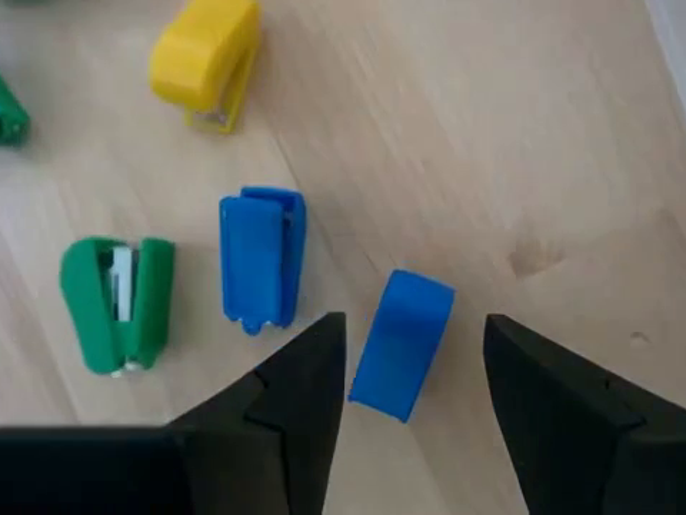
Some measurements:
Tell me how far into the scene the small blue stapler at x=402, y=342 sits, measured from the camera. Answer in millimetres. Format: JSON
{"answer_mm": 117}
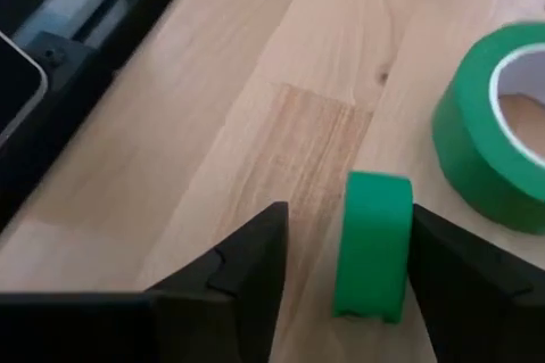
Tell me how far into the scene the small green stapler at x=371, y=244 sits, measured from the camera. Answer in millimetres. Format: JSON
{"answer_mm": 94}
